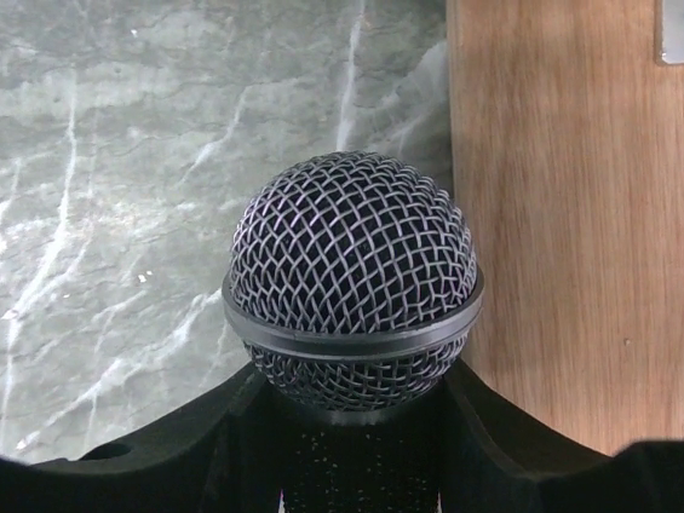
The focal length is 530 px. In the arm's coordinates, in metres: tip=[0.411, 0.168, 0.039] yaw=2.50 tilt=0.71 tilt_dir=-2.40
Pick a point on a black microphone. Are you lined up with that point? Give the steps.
Black microphone: pixel (352, 260)
Where the gripper would land, going straight down: (362, 353)
Offset right in the image ~ -0.008 m
Offset up in the image ~ 0.034 m
Image right, in the arm's axes = (cos(yaw), sin(yaw)) = (cos(2.50), sin(2.50)) = (-0.801, 0.598)
Image up, in the arm's axes = (-sin(yaw), cos(yaw)) = (-0.598, -0.801)
Move = offset right * image right + offset up * image up = -0.008 * (-0.801, 0.598) + 0.034 * (-0.598, -0.801) = (-0.014, -0.032) m
New position = tip + move = (0.411, 0.168) + (-0.014, -0.032) = (0.397, 0.136) m
Length of the move = sqrt((-0.014)**2 + (-0.032)**2) = 0.035 m
Lined up (within 0.02 m)? 0.035 >= 0.02, so no
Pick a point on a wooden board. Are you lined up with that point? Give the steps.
Wooden board: pixel (659, 230)
Where the gripper would land, going straight down: (362, 353)
Offset right in the image ~ 0.103 m
Offset up in the image ~ 0.034 m
Image right, in the arm's axes = (cos(yaw), sin(yaw)) = (cos(2.50), sin(2.50)) = (-0.801, 0.598)
Image up, in the arm's axes = (-sin(yaw), cos(yaw)) = (-0.598, -0.801)
Move = offset right * image right + offset up * image up = 0.103 * (-0.801, 0.598) + 0.034 * (-0.598, -0.801) = (-0.103, 0.034) m
New position = tip + move = (0.411, 0.168) + (-0.103, 0.034) = (0.308, 0.202) m
Length of the move = sqrt((-0.103)**2 + 0.034**2) = 0.108 m
Lined up (within 0.02 m)? 0.108 >= 0.02, so no
